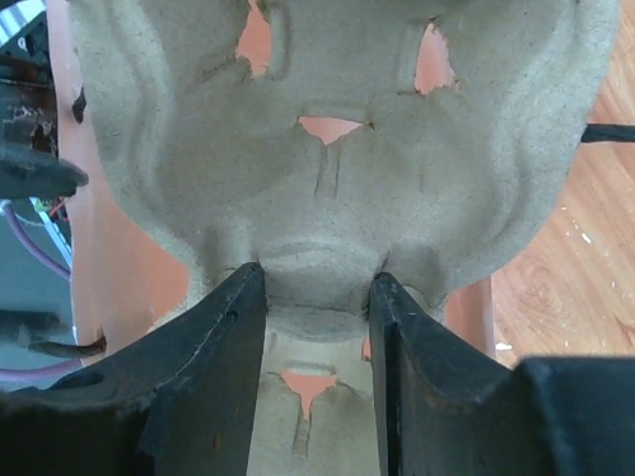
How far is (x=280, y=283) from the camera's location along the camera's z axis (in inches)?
5.60

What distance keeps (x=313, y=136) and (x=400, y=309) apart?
2.61 inches

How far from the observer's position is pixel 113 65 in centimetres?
10.8

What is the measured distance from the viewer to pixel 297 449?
20.4cm

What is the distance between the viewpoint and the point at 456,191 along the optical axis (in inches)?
5.37

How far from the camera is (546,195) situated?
0.119 metres

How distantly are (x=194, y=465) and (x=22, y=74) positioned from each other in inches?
13.34

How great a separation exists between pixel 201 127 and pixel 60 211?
0.394 m

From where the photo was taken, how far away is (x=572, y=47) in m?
0.099

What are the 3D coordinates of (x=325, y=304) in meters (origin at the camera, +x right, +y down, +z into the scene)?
(0.002, 0.017, 0.146)

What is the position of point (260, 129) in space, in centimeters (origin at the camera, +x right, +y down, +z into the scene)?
(-1.5, -3.0, 14.9)

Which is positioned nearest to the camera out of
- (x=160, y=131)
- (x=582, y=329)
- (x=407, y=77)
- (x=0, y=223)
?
(x=160, y=131)

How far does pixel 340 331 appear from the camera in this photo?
0.152m

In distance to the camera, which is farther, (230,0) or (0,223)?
(0,223)

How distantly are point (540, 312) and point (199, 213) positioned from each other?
0.333 metres

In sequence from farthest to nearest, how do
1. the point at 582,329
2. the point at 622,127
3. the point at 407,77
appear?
the point at 582,329 > the point at 622,127 > the point at 407,77

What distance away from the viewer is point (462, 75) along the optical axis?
12.7 cm

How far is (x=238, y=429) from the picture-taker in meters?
0.112

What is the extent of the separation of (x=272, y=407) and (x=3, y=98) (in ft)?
0.845

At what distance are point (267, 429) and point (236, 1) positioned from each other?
14.8 centimetres

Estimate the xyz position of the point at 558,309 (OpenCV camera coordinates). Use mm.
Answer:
(177, 53, 397)

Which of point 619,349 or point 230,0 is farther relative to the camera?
point 619,349

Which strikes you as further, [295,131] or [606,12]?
[295,131]
